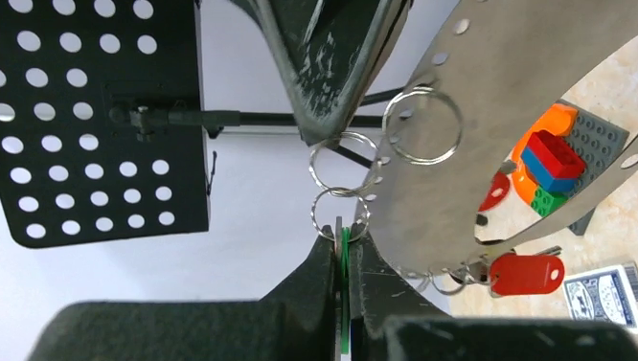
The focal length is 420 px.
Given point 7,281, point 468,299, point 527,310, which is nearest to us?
point 527,310

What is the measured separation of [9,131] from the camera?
547 millimetres

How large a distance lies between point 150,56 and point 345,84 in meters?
0.488

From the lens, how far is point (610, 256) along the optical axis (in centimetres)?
41.4

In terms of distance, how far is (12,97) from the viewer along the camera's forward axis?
0.533 m

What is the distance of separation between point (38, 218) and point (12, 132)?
0.125 metres

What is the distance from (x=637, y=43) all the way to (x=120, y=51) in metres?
0.585

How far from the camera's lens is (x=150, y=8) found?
1.732 feet

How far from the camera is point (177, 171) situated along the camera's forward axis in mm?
623

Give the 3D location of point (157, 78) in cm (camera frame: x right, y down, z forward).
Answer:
(-21.3, -13.6, 56.2)

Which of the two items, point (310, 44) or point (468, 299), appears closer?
point (310, 44)

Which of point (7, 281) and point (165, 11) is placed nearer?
point (165, 11)

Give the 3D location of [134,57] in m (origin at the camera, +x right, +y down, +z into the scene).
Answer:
(-0.235, -0.157, 0.545)

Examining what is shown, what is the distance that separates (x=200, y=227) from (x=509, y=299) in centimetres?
48.8

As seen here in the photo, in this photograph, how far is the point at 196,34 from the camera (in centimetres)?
55.5

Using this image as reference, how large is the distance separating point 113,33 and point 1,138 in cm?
19.7

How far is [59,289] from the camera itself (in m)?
0.759

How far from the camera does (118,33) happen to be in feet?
1.738

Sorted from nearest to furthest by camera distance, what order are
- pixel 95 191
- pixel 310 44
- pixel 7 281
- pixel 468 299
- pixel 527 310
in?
1. pixel 310 44
2. pixel 527 310
3. pixel 95 191
4. pixel 468 299
5. pixel 7 281

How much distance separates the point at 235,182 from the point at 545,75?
81.3 cm

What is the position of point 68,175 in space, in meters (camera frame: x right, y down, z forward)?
(-0.342, -0.007, 0.586)

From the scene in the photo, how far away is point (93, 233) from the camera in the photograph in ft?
2.064

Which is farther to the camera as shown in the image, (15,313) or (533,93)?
(15,313)
